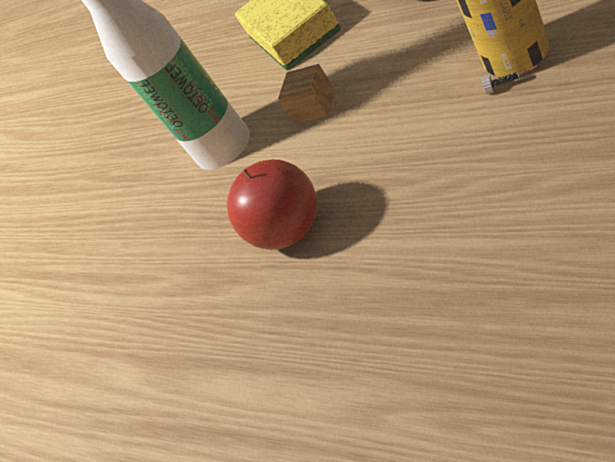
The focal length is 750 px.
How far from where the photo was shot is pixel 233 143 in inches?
27.42

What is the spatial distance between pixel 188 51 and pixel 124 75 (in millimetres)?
58

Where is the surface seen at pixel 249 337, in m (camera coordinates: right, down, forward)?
(-0.043, 0.079, 0.555)

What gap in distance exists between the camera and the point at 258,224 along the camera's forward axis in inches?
21.82

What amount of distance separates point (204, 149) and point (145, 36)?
0.12m

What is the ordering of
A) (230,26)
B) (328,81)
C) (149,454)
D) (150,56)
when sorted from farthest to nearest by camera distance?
1. (230,26)
2. (328,81)
3. (150,56)
4. (149,454)

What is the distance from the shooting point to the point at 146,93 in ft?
2.11

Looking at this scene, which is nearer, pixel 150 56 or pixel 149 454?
pixel 149 454

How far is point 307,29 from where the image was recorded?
737 mm

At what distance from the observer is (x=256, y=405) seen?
51.4 cm

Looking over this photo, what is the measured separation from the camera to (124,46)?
24.05 inches

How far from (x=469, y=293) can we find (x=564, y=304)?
0.06 meters

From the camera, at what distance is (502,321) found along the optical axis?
0.46 metres

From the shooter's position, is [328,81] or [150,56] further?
[328,81]

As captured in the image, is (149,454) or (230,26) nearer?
(149,454)

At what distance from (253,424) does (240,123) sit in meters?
0.30

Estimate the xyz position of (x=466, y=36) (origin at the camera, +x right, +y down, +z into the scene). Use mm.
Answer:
(138, -169, 652)

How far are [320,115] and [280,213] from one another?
6.16 inches

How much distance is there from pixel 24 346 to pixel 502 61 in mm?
479

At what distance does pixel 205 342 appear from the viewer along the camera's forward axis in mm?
574

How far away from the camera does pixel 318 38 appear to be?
74.7 cm

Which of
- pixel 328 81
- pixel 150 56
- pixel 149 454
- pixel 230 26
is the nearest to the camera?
pixel 149 454

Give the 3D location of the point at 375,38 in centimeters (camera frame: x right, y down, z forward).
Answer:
(6.5, -18.3, 71.6)
